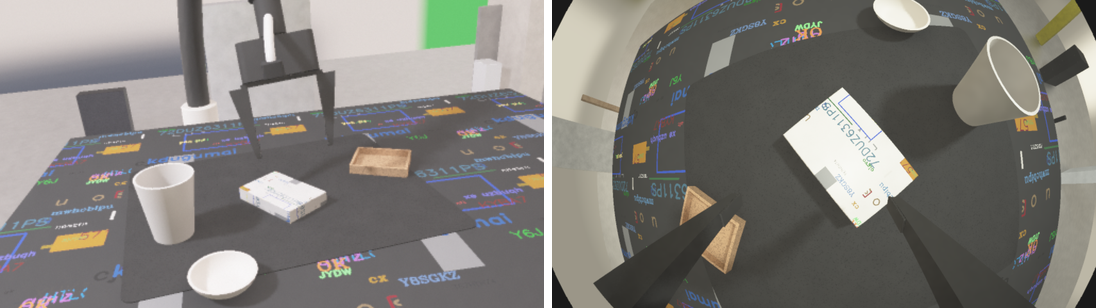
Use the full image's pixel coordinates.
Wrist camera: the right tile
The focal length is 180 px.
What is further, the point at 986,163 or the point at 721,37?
the point at 721,37

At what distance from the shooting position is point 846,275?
6.87 inches

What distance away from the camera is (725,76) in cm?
22.4

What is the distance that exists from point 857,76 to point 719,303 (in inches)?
15.11

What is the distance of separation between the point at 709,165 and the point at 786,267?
163 millimetres

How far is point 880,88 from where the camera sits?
0.637 ft

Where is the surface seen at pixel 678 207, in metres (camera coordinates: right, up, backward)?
(-0.226, -0.083, -0.213)

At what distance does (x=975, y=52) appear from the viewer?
18.3 centimetres

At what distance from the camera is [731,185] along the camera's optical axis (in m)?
0.20

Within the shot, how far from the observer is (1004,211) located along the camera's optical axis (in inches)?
6.05

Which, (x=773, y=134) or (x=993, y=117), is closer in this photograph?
(x=993, y=117)

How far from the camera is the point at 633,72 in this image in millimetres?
294

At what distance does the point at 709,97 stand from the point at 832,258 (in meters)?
0.27

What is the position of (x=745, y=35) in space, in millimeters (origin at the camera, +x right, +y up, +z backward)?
(-128, 192, -233)

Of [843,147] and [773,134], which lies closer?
[843,147]

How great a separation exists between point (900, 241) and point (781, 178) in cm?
14.7

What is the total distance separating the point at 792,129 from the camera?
17.9cm
